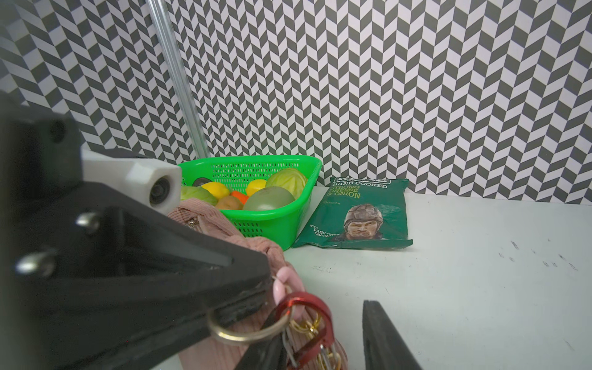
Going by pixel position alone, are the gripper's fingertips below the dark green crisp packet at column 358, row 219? Yes.
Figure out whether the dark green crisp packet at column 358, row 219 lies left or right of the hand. To reach the dark green crisp packet at column 358, row 219, the hand has to go right.
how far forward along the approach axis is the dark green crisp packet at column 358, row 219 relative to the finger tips The gripper's remaining advance to be level with the dark green crisp packet at column 358, row 219 is 24.7 cm.
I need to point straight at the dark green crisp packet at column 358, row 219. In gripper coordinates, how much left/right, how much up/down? To center the dark green crisp packet at column 358, row 219 on the tool axis, the gripper moves 8.3 cm right and 11.6 cm down.
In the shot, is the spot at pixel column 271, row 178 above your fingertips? Yes.
